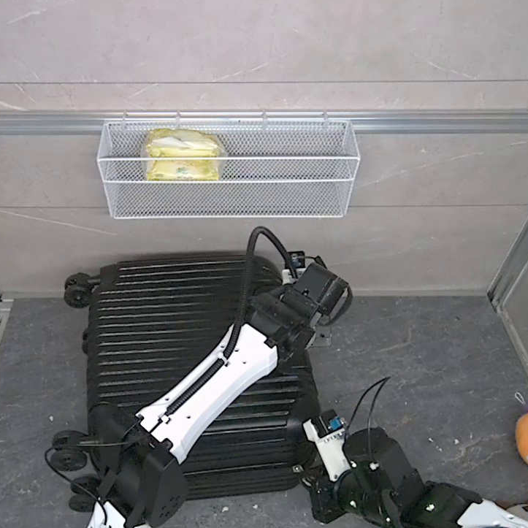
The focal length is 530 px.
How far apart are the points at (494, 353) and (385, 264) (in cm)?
29.8
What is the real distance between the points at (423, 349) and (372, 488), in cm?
56.9
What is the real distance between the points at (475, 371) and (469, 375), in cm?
2.0
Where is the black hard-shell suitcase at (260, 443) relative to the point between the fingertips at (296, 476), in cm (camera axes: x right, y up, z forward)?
-6.2, 6.3, -5.6
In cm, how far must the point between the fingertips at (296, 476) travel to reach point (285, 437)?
9.2
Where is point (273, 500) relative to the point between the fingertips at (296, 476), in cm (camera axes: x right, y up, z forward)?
-2.8, -6.3, 8.3
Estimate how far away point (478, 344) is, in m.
1.15
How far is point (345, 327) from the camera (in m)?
1.17
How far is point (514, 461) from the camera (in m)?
0.96
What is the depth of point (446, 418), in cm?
103.0
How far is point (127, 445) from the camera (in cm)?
63.0
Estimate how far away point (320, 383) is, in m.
1.09
